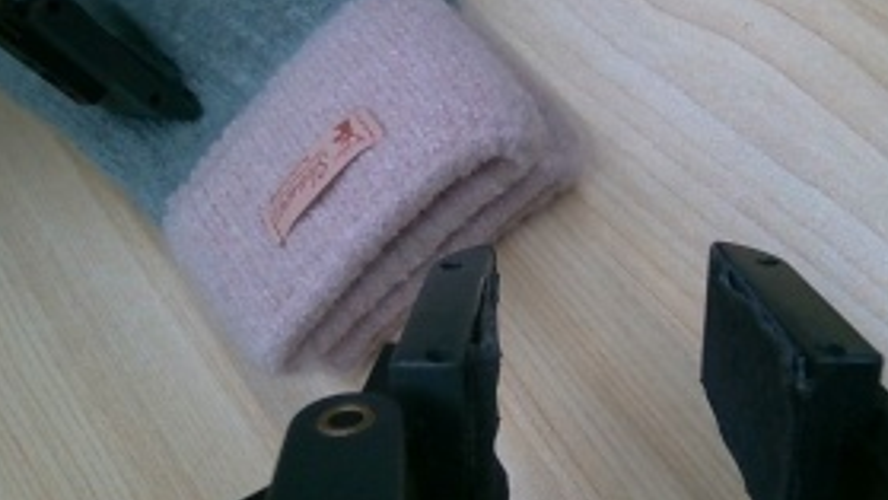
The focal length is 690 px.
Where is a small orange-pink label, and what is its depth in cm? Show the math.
Position in the image: (354, 132)
Edge pixels: (269, 226), (371, 116)
Span in pixels = √((371 - 269)² + (226 - 116)²) = 150 px
Real span ≈ 3.3 cm
Distance from the camera = focal length × real span / span in pixels = 690 × 3.3 / 150 = 15.2 cm
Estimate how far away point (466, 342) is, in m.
0.076
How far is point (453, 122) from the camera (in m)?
0.147
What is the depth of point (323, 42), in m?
0.164
